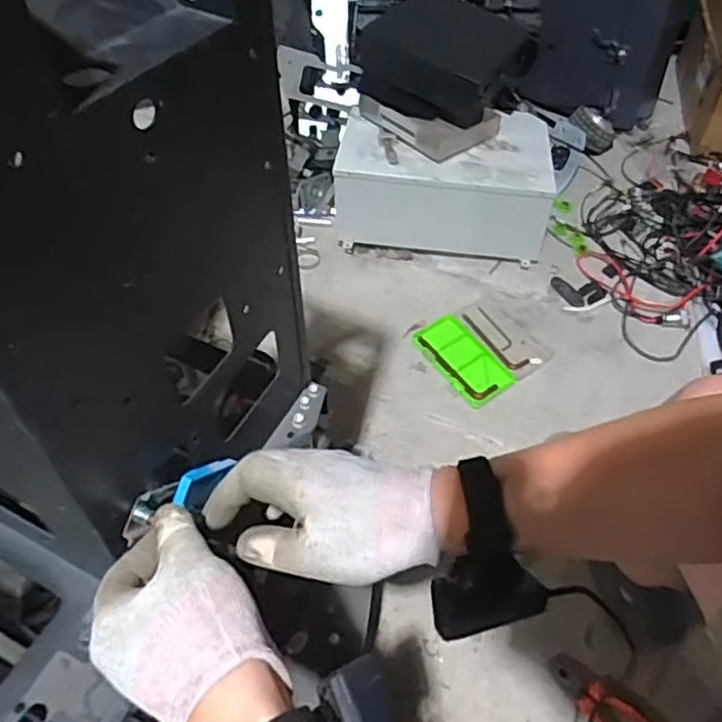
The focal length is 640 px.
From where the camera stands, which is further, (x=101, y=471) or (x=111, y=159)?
(x=101, y=471)

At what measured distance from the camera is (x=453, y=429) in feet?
3.573

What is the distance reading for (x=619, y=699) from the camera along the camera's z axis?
2.760 ft

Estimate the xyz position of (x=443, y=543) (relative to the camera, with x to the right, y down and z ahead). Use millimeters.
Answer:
(54, 109, 421)

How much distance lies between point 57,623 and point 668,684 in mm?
711

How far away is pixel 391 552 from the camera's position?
42.1cm

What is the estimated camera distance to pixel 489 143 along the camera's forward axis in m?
1.235

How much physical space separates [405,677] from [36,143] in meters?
0.797

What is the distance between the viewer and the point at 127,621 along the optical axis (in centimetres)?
38.0

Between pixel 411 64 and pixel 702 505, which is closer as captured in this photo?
pixel 702 505

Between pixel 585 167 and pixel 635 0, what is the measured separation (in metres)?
0.412

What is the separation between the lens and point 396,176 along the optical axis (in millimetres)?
1175

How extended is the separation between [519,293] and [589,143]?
0.520m

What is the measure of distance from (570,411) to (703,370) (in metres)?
0.278

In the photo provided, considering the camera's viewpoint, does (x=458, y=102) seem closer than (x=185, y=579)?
No

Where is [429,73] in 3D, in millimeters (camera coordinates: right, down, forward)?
(140, -584, 1209)

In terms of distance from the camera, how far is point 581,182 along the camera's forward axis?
1449 mm

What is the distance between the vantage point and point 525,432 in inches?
42.18

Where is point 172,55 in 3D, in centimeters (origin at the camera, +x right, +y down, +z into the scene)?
(-9.3, -15.2, 30.7)

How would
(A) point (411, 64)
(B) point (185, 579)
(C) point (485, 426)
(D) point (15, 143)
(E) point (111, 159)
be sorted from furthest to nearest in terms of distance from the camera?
(A) point (411, 64) > (C) point (485, 426) > (B) point (185, 579) > (E) point (111, 159) > (D) point (15, 143)

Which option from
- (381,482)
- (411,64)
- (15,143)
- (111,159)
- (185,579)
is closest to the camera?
(15,143)

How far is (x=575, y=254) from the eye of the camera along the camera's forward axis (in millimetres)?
1324

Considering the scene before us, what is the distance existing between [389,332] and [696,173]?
3.023 ft
